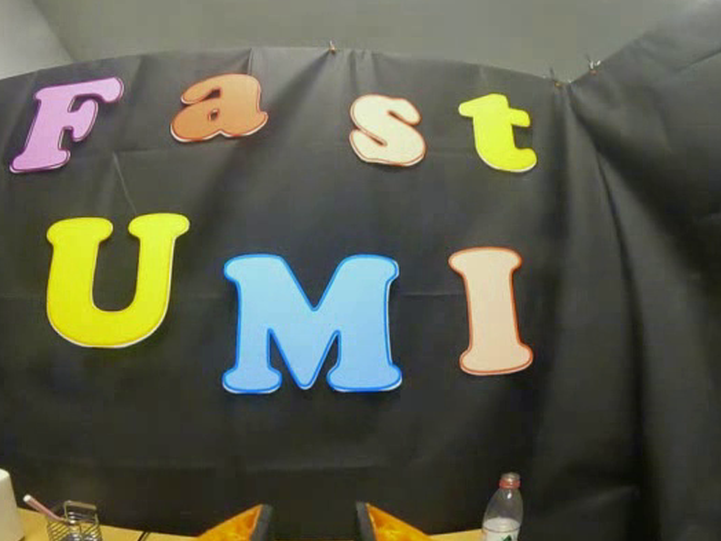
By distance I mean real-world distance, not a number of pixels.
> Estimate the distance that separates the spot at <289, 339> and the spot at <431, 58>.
about 38.3 inches
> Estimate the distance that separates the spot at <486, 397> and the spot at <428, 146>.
about 26.3 inches
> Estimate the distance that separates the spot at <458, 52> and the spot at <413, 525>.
about 111.6 inches
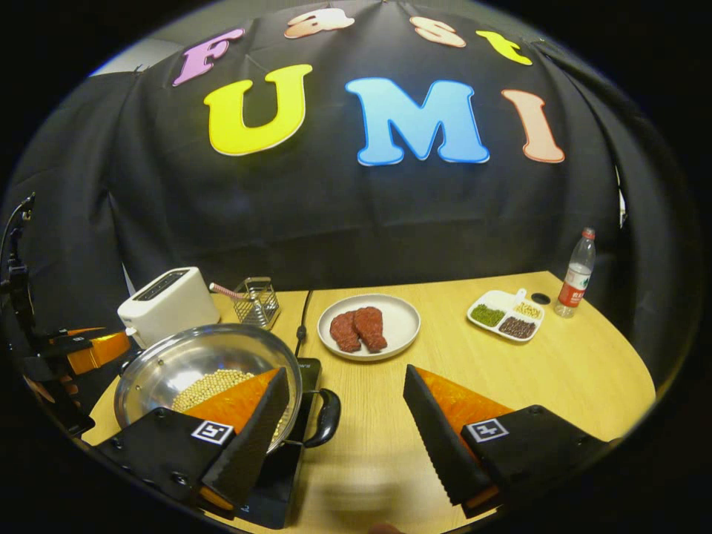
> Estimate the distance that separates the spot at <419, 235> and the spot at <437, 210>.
about 3.4 inches
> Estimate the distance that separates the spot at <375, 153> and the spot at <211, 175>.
about 16.3 inches
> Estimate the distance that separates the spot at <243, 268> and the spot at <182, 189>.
about 12.9 inches
